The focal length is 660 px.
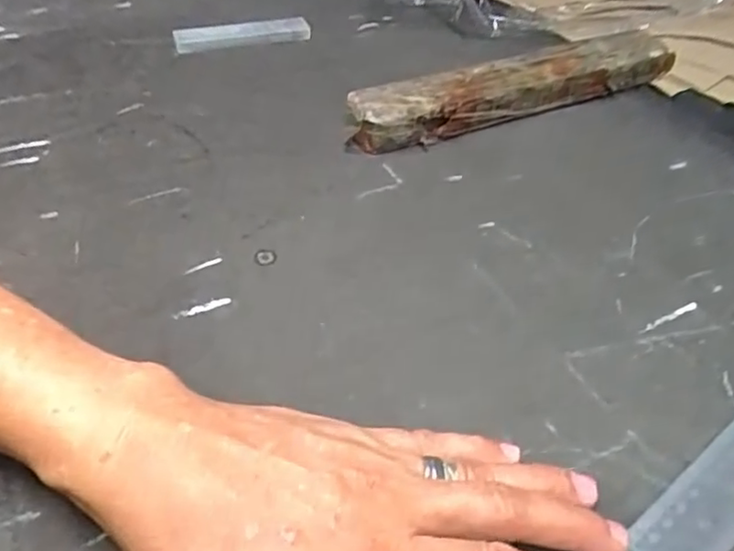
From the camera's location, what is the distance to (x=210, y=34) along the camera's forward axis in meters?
0.545

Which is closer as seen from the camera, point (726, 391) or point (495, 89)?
point (726, 391)

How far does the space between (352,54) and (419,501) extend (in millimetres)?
428

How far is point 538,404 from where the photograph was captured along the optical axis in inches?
11.91

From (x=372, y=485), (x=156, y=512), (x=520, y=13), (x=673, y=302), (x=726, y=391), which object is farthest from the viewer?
(x=520, y=13)

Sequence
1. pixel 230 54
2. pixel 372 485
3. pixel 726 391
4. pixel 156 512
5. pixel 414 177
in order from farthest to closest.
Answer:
1. pixel 230 54
2. pixel 414 177
3. pixel 726 391
4. pixel 372 485
5. pixel 156 512

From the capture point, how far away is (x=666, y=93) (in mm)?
555

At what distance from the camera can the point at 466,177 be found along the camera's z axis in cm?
43.5

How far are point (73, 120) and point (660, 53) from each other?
447mm

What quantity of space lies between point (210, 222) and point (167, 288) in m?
0.056

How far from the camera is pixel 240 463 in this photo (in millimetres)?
218

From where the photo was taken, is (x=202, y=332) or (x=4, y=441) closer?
(x=4, y=441)

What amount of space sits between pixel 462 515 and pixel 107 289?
21.1cm

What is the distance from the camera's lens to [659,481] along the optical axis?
0.275 metres

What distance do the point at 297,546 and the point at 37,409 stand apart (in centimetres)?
9.6

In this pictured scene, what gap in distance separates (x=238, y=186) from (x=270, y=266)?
0.234 ft

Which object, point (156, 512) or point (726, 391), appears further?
point (726, 391)

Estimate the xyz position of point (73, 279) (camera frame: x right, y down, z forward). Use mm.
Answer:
(-151, 2, 337)

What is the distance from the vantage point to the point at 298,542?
20.6 centimetres

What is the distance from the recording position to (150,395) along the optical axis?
0.229 metres

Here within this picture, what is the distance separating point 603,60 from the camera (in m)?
0.494

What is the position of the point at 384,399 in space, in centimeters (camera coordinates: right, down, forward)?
(0.8, 5.6, 29.8)

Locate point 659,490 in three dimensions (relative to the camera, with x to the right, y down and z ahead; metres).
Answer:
(0.121, 0.089, 0.272)
